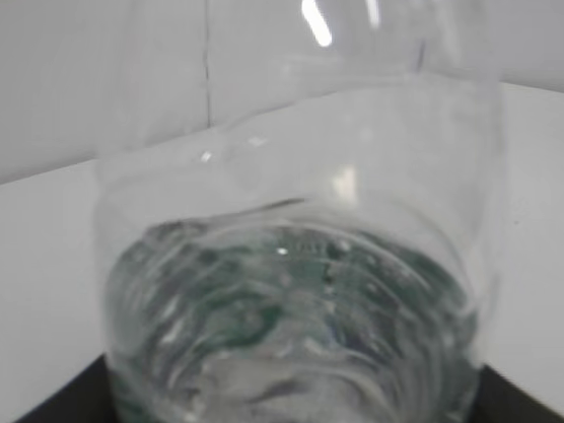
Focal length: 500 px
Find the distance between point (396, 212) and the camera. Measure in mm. Around 309 mm.
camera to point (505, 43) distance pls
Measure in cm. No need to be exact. Around 61 cm.
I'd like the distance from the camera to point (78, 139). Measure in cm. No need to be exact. Around 35 cm.
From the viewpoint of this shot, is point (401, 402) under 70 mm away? No.
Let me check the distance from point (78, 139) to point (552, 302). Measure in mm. Around 309 mm.
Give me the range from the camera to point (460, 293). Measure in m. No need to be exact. Around 0.24 m.
